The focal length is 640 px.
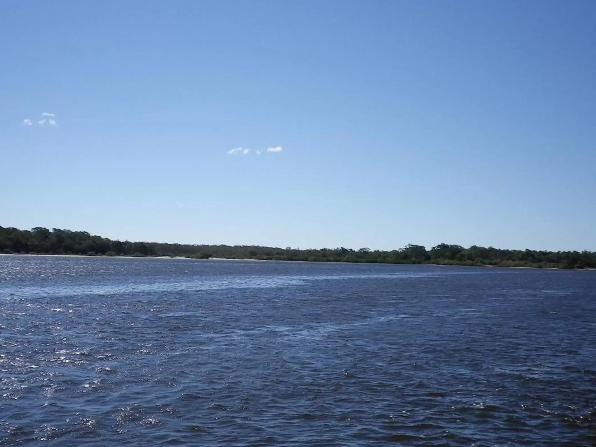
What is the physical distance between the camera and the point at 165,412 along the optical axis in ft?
46.0

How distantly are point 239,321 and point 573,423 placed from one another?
880 inches

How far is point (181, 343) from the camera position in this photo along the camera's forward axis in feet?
82.6

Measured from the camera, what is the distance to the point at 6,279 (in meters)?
75.3

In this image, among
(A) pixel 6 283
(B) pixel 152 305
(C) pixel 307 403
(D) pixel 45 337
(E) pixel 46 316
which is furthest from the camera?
(A) pixel 6 283

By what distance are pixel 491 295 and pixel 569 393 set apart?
48.1m

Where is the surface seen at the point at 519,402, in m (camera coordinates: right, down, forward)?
(5.44, 4.39, 15.61)

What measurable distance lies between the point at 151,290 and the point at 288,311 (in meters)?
25.5

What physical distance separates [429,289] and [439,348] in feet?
161

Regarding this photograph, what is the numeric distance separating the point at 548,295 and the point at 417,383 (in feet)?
176

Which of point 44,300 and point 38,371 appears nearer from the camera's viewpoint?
point 38,371

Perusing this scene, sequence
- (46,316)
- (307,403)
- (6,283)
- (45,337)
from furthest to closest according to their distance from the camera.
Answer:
(6,283), (46,316), (45,337), (307,403)

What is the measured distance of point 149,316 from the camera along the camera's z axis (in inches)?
1429

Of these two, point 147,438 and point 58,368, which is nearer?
point 147,438

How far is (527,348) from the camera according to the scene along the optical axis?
2546 centimetres

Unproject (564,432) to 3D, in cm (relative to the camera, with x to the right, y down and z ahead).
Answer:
(548, 430, 1307)

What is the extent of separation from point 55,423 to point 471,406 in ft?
30.8

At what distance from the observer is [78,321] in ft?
109

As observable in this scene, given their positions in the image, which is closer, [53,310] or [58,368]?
[58,368]

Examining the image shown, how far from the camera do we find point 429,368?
2021 cm

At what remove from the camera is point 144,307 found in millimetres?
42785

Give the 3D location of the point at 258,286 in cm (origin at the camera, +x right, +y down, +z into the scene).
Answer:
(-454, 739, 7394)

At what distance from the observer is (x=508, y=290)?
75006mm
